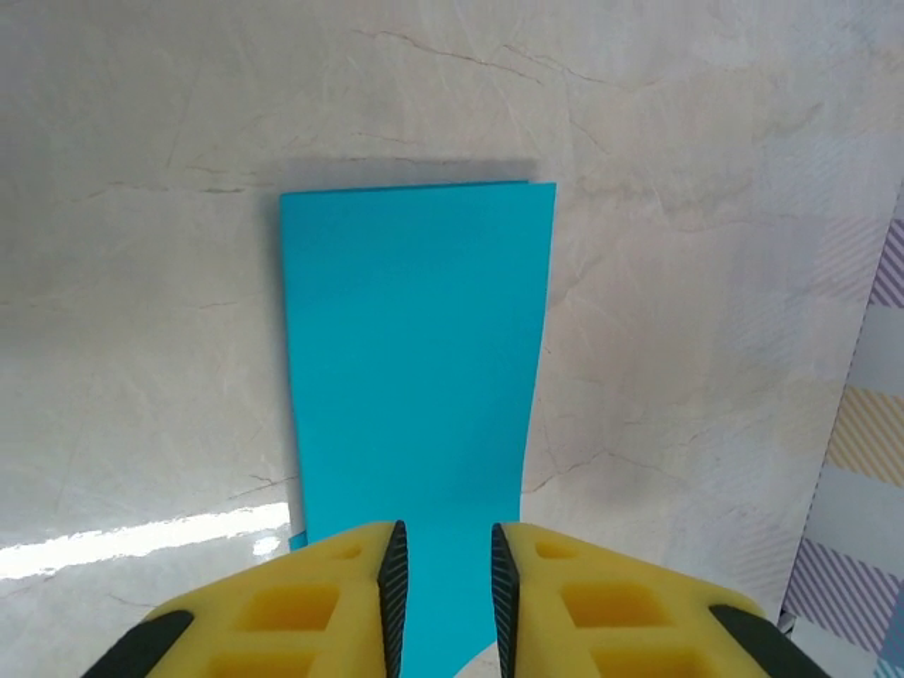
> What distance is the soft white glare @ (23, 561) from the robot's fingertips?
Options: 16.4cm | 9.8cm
9.8cm
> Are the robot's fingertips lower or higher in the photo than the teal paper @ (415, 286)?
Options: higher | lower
lower
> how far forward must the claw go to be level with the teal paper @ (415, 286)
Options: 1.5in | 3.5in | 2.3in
3.5in
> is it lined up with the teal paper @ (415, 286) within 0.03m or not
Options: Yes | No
Yes
